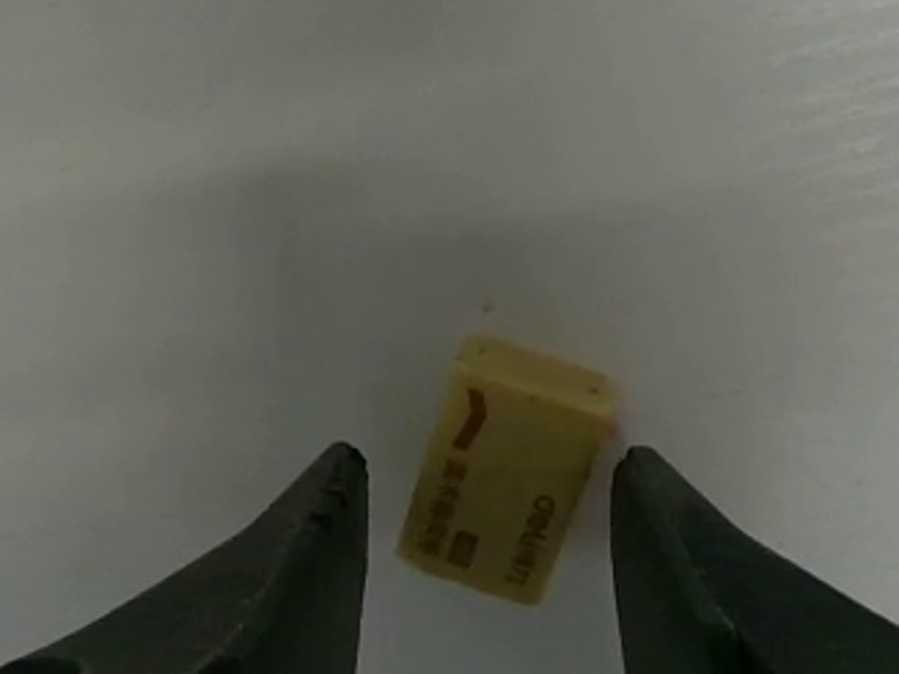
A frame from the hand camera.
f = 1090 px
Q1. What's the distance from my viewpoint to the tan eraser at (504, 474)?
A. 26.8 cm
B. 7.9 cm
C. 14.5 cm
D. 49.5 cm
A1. C

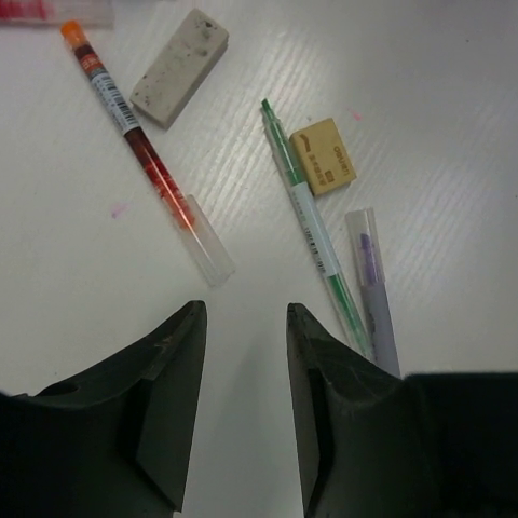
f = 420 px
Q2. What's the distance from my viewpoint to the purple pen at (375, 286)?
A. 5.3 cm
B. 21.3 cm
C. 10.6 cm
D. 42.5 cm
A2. B

